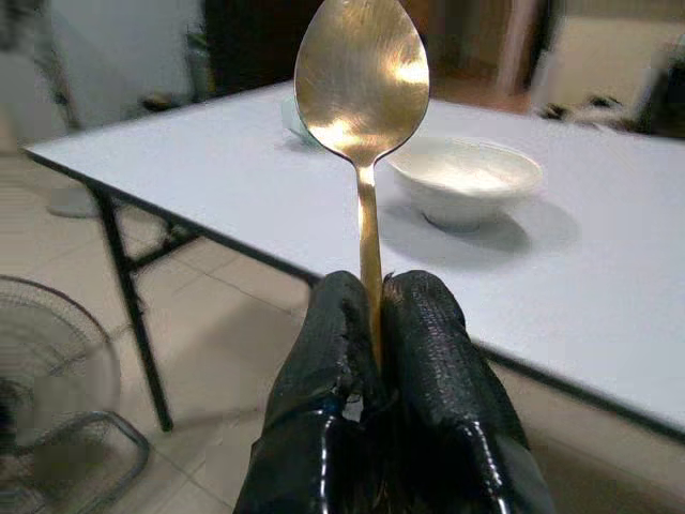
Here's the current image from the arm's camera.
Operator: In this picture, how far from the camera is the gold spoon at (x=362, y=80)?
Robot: 12.5 centimeters
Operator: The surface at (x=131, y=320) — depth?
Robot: 76.5 centimeters
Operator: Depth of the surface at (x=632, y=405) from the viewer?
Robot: 24.8 centimeters
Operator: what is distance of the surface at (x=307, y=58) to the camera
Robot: 12.6 centimeters
